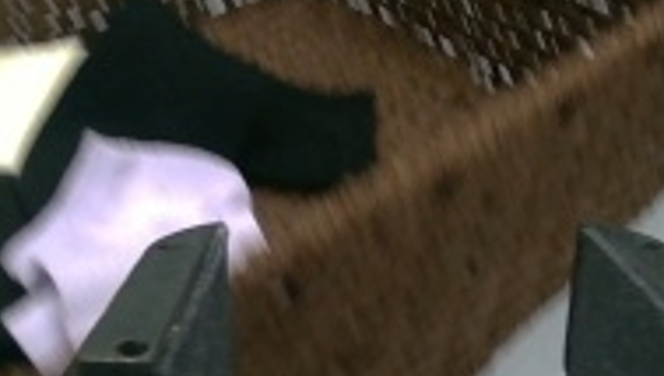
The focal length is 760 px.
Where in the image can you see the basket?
(563,65)

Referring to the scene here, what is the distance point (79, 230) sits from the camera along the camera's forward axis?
0.268 m

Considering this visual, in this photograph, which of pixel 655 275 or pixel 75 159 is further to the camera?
pixel 75 159

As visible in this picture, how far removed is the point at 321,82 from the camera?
0.397 metres

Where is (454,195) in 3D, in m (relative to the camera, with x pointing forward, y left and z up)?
(0.184, -0.029, -0.002)

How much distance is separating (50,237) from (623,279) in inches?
8.86

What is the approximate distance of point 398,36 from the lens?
0.440 m

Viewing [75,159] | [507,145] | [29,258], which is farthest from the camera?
[75,159]

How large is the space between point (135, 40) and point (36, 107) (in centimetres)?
5.2

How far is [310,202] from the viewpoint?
1.068ft

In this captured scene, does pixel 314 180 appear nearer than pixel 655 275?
No

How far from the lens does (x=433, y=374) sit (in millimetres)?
238

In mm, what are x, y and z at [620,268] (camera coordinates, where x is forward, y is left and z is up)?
(87, -33, -9)

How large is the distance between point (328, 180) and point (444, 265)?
131mm

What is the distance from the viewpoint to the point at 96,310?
237mm

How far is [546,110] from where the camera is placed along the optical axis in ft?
0.643

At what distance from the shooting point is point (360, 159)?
13.27 inches

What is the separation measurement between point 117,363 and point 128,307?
1.1 centimetres
